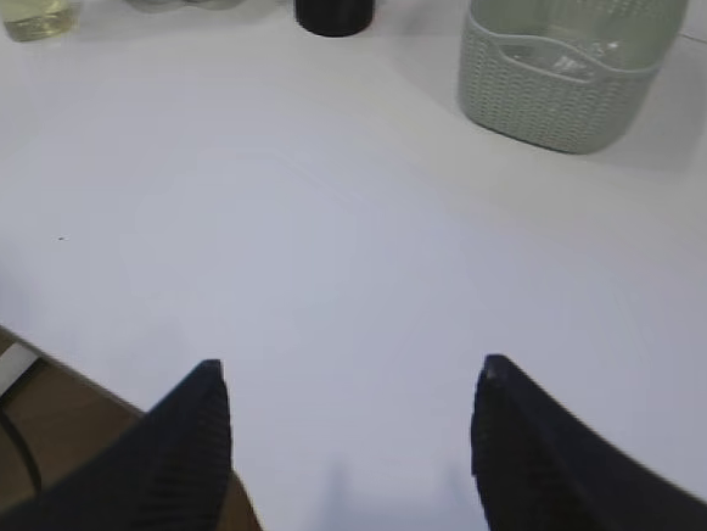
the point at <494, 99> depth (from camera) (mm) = 469
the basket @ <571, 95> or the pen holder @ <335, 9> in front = basket
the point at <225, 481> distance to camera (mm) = 114
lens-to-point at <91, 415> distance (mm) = 1018
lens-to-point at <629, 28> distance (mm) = 559
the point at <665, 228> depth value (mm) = 446
